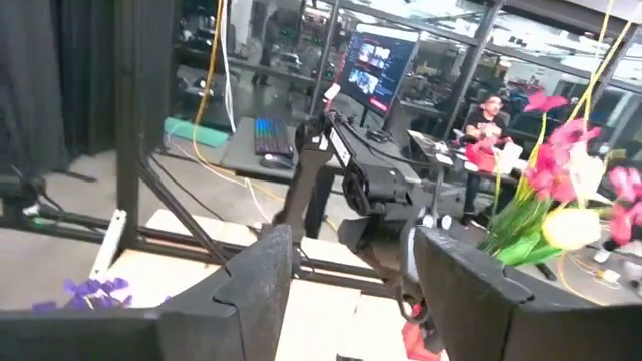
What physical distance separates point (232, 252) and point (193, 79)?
320.0 cm

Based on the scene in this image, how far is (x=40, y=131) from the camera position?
2223 millimetres

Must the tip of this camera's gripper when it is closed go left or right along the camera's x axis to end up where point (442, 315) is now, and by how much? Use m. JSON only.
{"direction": "right", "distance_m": 0.020}

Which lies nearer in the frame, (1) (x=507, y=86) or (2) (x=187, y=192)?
(2) (x=187, y=192)

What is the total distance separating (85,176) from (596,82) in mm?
5200

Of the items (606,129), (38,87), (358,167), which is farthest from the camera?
(606,129)

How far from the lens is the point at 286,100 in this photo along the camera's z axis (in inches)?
148.02

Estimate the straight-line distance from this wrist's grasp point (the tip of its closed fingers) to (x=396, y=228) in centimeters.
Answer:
25.9

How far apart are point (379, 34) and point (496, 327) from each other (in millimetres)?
1426

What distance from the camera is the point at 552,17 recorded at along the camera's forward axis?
340.3 cm

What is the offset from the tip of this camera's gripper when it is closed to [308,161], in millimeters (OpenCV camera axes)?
(-47, -56, 532)

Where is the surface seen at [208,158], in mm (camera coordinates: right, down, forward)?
(-1215, -224, 3314)

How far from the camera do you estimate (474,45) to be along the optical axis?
3577 mm

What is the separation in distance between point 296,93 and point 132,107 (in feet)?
10.570

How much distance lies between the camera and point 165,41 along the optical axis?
2859 millimetres

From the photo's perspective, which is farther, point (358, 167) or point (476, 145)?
point (476, 145)

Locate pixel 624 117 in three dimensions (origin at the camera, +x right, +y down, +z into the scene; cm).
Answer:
(359.9, -76.2, 389.0)

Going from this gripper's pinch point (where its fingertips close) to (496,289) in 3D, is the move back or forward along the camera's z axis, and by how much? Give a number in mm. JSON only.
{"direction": "back", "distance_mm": 46}

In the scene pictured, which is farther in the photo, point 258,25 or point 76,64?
point 258,25

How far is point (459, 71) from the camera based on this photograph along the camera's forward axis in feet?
12.089

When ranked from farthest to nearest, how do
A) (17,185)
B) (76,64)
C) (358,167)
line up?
(76,64) → (17,185) → (358,167)

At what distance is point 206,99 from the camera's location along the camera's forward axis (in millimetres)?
3609

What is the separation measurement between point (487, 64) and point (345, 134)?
383.4 cm

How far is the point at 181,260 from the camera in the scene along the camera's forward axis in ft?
2.600

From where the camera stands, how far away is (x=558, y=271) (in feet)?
9.665

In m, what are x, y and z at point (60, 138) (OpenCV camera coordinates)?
(-1.979, -0.311, 2.383)

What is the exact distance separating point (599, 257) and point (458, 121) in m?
2.048
